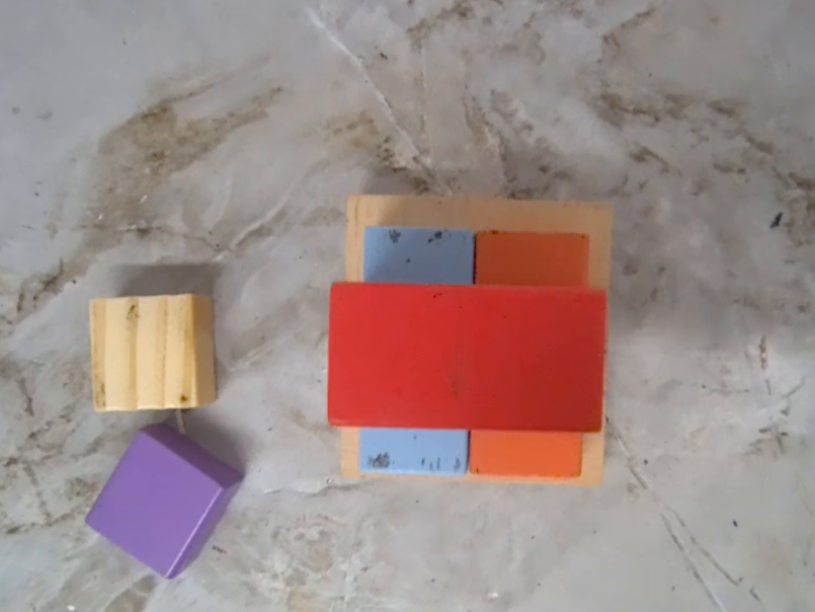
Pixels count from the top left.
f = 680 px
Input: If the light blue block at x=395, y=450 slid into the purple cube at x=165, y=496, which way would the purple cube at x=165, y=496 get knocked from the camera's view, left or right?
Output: Left.
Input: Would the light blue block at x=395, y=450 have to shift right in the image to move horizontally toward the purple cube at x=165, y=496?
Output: No.
